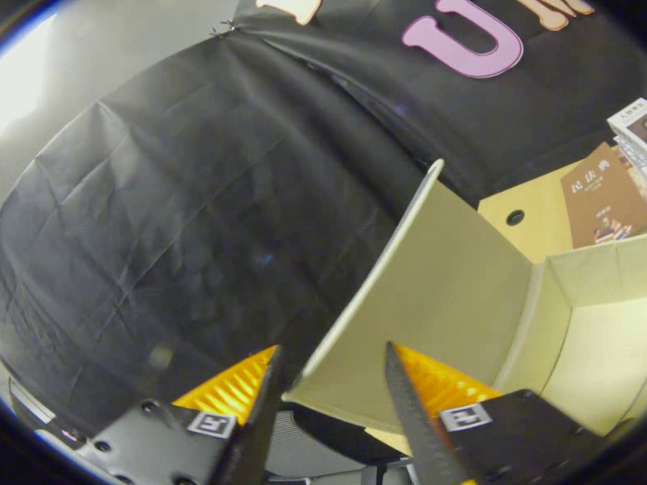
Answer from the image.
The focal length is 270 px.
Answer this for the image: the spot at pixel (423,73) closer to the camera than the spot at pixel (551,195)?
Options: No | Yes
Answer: No
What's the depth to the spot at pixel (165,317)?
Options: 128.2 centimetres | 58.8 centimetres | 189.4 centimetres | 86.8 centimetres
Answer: 58.8 centimetres
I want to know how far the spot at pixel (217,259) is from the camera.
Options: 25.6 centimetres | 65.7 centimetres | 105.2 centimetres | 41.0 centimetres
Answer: 65.7 centimetres
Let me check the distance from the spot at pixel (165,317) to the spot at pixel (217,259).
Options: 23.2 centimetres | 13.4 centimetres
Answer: 23.2 centimetres
